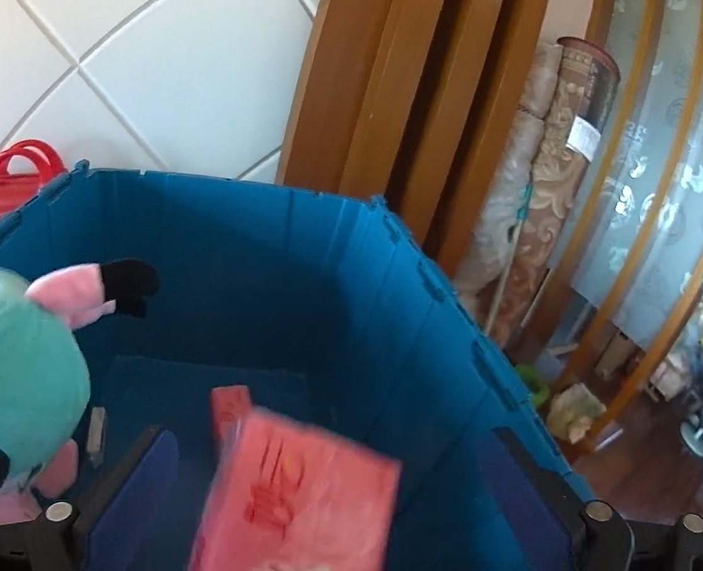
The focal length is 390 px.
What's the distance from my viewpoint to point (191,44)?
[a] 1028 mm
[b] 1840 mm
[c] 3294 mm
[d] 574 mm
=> [d] 574 mm
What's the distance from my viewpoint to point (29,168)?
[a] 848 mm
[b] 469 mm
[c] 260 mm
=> [b] 469 mm
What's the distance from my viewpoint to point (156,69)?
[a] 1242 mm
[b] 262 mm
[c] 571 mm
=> [c] 571 mm
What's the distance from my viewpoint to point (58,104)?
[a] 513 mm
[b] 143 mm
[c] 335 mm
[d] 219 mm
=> [a] 513 mm
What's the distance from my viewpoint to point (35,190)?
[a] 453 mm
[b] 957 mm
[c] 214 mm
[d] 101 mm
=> [a] 453 mm
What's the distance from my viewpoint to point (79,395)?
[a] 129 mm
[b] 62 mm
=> [a] 129 mm
